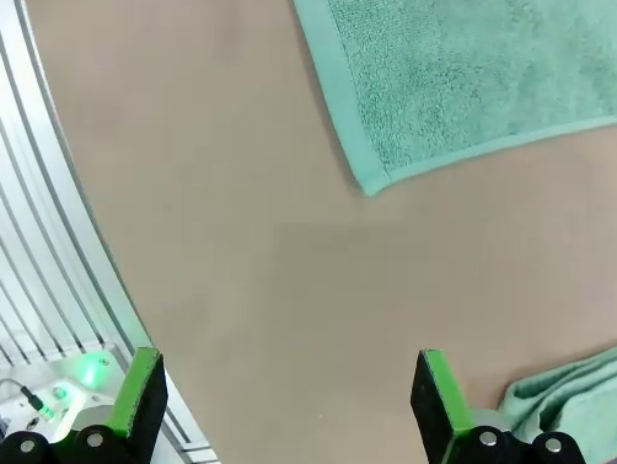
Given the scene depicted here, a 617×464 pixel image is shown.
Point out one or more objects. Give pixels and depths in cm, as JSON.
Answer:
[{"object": "folded towel", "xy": [573, 400], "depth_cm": 31.9}]

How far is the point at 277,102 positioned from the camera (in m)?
0.230

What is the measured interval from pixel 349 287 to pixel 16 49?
0.353 metres

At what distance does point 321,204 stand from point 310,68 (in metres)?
0.078

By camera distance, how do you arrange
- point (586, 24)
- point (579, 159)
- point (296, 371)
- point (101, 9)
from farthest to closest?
point (296, 371), point (579, 159), point (586, 24), point (101, 9)

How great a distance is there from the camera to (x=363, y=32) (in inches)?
8.57

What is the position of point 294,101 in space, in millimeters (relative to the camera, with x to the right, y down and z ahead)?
(-7, -70, 231)

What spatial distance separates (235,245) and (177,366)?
0.105 meters

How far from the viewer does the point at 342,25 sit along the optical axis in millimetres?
215

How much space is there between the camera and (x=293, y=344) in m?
0.294

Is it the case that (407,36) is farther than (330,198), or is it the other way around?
(330,198)

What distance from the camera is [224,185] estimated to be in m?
0.246

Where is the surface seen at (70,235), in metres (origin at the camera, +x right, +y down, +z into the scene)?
(-0.233, 0.004, 0.393)

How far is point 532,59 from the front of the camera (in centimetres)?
22.8

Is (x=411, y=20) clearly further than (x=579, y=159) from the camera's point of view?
No

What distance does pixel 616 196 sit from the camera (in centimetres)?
27.0

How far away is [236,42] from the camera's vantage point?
0.707 feet

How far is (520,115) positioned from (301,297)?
17.8 centimetres
